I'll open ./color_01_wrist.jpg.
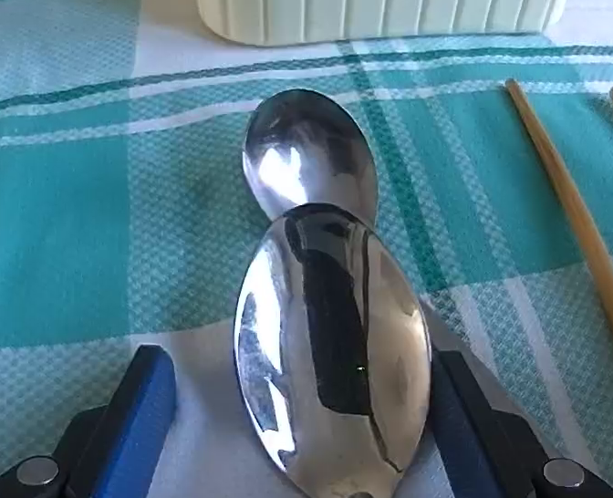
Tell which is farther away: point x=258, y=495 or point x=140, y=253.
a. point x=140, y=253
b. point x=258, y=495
a.
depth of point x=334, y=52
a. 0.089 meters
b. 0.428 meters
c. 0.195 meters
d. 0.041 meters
c.
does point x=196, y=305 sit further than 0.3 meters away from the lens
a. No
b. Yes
a.
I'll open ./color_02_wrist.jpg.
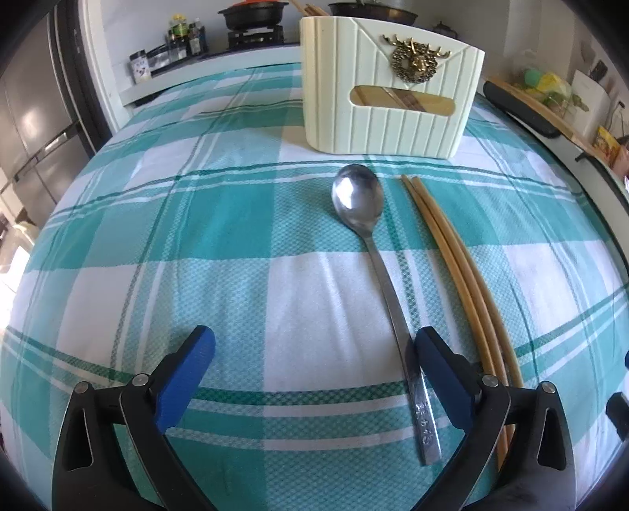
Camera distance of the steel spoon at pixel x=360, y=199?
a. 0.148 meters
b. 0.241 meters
a.
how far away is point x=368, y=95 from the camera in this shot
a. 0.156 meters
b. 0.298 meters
a.
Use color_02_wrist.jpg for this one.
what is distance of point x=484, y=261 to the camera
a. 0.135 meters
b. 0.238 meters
a.
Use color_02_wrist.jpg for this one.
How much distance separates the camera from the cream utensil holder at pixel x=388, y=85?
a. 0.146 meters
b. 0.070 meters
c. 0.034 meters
a.
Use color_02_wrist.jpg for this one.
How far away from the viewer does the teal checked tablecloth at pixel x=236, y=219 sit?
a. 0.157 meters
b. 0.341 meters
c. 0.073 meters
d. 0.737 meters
a.
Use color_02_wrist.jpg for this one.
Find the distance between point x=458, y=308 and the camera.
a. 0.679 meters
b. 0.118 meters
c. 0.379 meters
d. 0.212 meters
b.
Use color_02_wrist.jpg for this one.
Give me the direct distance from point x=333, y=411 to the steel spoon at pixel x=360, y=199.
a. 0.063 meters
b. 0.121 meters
b.
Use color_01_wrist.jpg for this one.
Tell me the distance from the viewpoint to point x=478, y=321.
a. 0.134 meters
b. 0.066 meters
a.
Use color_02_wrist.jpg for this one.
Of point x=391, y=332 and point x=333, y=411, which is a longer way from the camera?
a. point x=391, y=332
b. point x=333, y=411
a.
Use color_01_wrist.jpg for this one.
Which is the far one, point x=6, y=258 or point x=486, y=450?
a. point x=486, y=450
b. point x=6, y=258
b.
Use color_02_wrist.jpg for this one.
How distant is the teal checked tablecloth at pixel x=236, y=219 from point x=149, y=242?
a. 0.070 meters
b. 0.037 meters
a.
